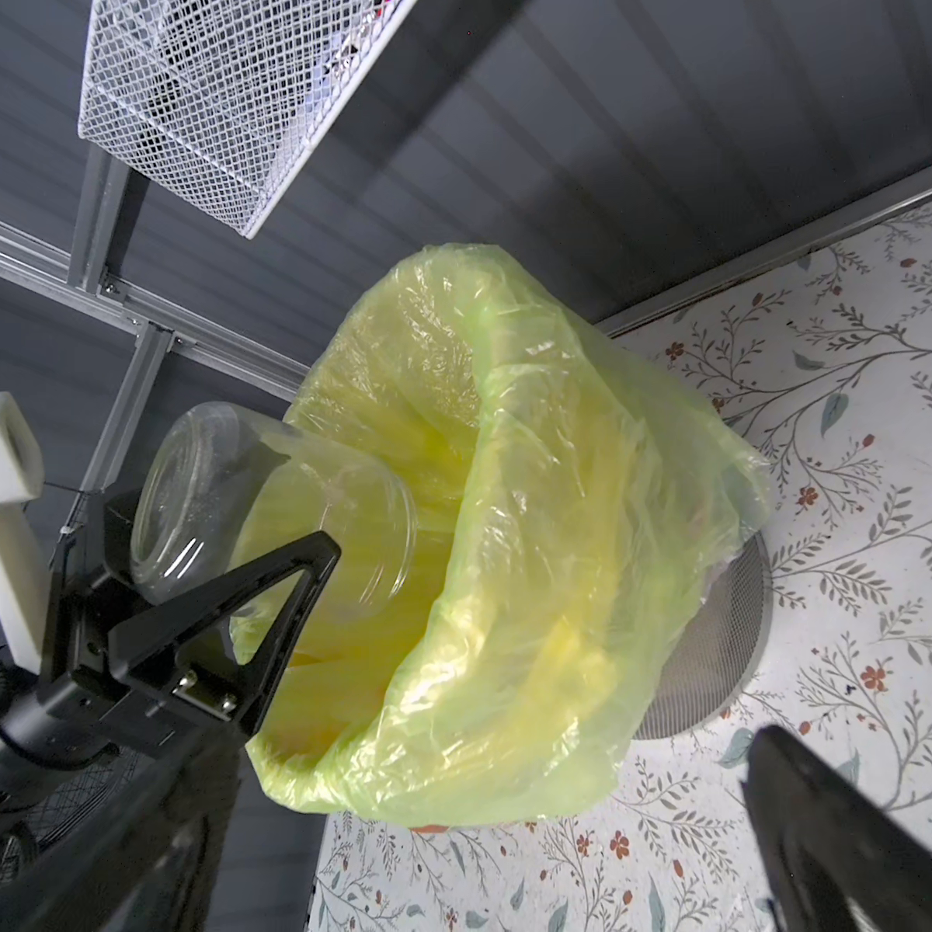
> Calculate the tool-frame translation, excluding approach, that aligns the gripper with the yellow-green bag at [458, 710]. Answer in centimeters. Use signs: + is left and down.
[1.4, 6.5]
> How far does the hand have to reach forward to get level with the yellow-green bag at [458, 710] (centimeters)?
6.2
